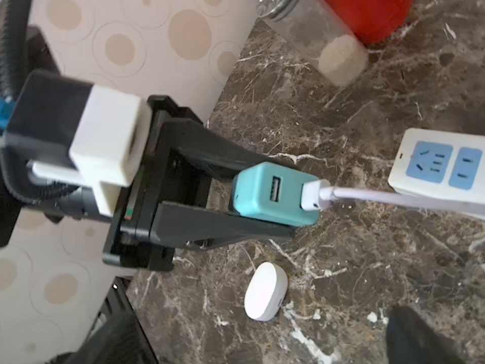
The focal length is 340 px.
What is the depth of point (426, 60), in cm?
39.2
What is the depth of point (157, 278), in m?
0.614
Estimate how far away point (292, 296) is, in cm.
38.6
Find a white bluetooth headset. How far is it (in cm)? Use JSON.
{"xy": [265, 292], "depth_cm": 38.4}
